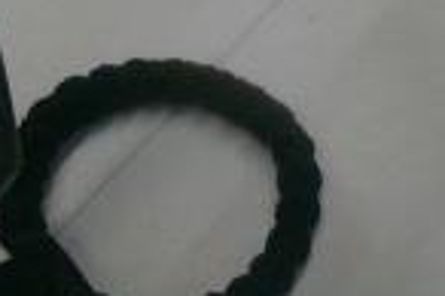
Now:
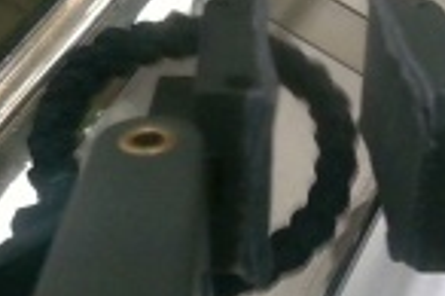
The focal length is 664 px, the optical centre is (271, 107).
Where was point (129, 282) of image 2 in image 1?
on the gripper
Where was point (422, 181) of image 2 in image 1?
on the gripper
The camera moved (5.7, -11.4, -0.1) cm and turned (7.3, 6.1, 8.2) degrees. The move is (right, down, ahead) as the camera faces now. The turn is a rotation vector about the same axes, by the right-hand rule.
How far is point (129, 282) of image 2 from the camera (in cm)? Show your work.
Same point in image 1: it moves with the camera, so can't triangulate
Depth: about 5.9 cm
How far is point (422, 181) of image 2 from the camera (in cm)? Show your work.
Same point in image 1: it moves with the camera, so can't triangulate
Depth: about 8.5 cm
